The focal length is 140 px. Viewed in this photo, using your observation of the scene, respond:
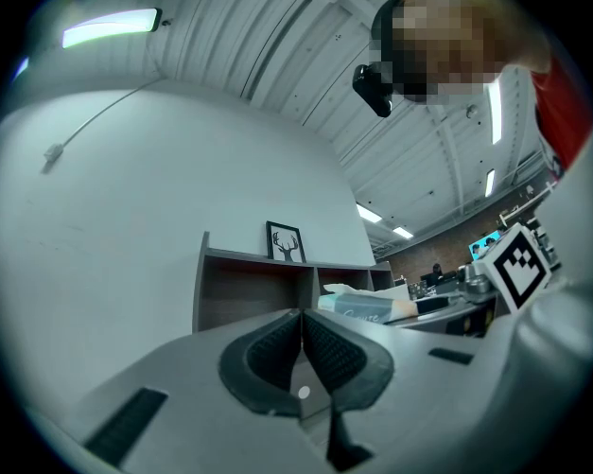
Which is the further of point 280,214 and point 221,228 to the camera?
point 280,214

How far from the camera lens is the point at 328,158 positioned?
127.6 centimetres

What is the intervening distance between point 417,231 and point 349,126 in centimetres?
450.4

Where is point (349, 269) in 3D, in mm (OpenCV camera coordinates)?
(203, 124, 521)

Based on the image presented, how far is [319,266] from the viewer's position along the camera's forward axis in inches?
17.41

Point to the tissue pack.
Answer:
[369, 305]

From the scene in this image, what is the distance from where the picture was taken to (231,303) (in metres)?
0.371

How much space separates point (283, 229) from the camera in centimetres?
58.6

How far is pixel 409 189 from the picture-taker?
231.0 cm

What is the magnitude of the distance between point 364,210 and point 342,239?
169.2 centimetres

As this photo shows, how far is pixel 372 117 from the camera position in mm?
1247

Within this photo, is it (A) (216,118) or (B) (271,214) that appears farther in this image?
(A) (216,118)

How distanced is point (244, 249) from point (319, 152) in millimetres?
1194

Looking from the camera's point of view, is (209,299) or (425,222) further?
(425,222)

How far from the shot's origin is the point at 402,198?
99.77 inches

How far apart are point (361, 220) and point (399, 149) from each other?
5.176ft

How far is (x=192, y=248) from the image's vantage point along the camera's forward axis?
1.245 feet

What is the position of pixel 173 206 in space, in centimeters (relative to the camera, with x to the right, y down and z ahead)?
(-41.5, -10.1, 39.0)
